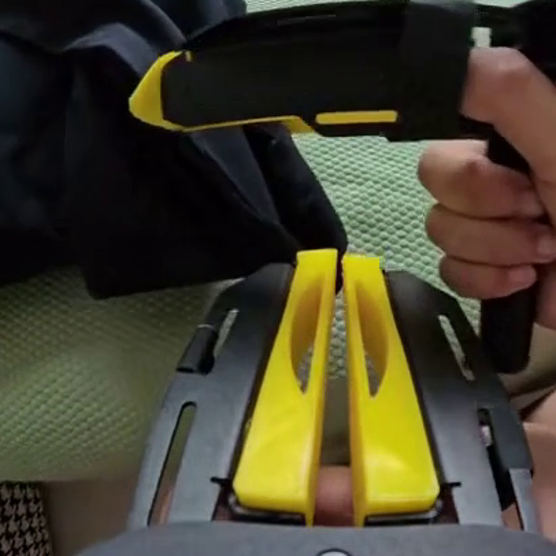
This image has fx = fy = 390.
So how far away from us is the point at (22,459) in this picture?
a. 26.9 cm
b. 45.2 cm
a.
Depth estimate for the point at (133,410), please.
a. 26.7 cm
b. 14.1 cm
a.
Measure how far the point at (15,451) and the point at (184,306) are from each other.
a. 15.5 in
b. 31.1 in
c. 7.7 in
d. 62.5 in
c.
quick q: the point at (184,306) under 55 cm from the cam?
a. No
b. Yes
b.
